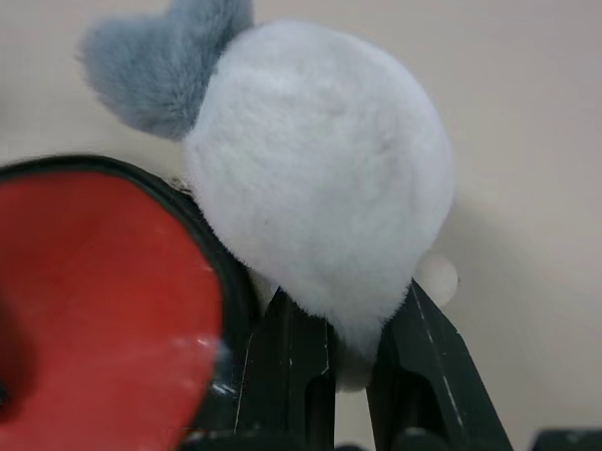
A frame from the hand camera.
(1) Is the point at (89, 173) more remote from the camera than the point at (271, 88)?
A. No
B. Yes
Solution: B
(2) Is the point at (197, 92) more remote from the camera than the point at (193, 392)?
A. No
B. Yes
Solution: A
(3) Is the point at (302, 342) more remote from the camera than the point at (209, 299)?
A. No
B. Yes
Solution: A
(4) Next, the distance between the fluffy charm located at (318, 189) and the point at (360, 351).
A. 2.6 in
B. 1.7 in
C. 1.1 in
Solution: C
